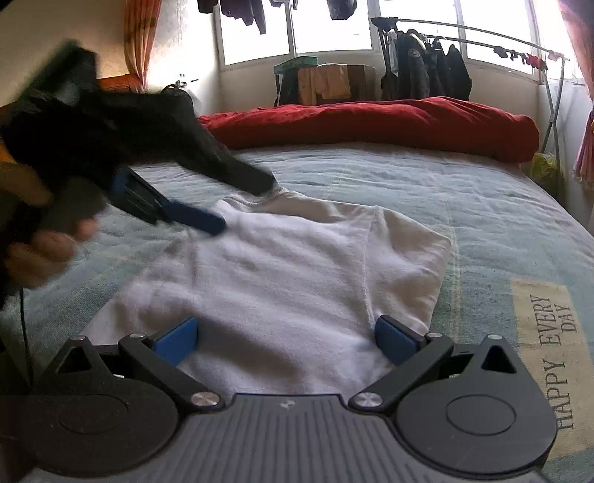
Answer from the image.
1. Which one is farther, camera-wise: the pale blue bedspread at [408, 178] or the white garment at [282, 282]? Tell me briefly.
The pale blue bedspread is deeper.
2. what depth is the red duvet at [371, 123] at
A rough figure will do. Tell me briefly.
Somewhere near 64 cm.
3. Checking: how far is point [110, 132] from my camera right now? A rough figure will do. Tell me briefly.
Roughly 10 cm from the viewpoint.
4. Say how far the pale blue bedspread at [408, 178] is from point [330, 52]. A rough figure will do. Tell me briefly.
It's about 218 cm.
5. From where this photo was taken, how far away is point [430, 65]? A rough figure will do. Tell me briefly.
That's 118 cm.
